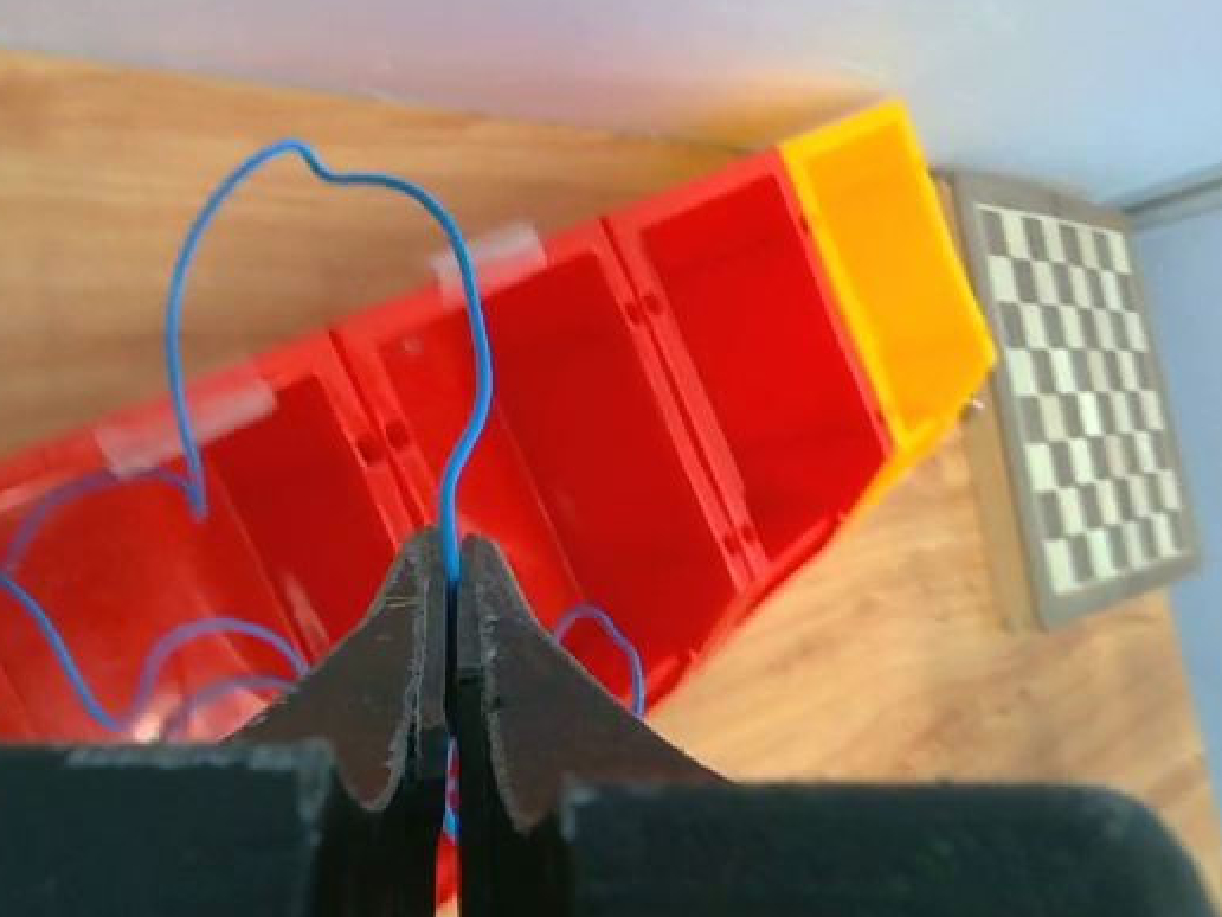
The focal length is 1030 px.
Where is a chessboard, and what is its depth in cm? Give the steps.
Pixel: (1095, 505)
Opposite edges: (1028, 186), (1105, 608)
Span in pixels = √((1105 − 1028)² + (608 − 186)²) = 429 px
Physical span ≈ 29.1 cm
Distance from the camera = focal length × physical span ÷ span in pixels = 1030 × 29.1 ÷ 429 = 69.9 cm
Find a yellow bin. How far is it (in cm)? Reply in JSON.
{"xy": [879, 233], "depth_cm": 52.1}
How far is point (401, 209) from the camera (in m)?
0.40
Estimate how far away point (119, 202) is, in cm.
33.0
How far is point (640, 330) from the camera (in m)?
0.35
